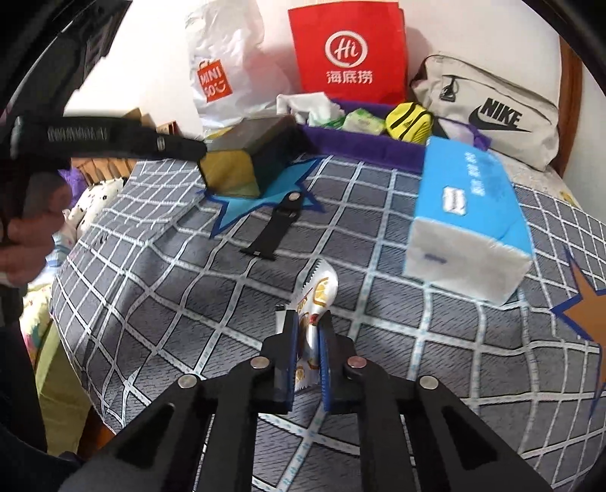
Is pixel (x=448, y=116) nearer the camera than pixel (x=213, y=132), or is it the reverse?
pixel (x=448, y=116)
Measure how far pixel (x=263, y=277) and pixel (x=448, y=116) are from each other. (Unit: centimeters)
around 43.7 cm
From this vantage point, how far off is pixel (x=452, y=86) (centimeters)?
around 29.0 cm
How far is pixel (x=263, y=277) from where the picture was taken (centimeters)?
around 16.8 cm
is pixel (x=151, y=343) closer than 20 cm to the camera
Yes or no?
yes
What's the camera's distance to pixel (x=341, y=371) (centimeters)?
around 7.5 cm
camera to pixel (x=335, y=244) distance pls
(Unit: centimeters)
around 18.5 cm
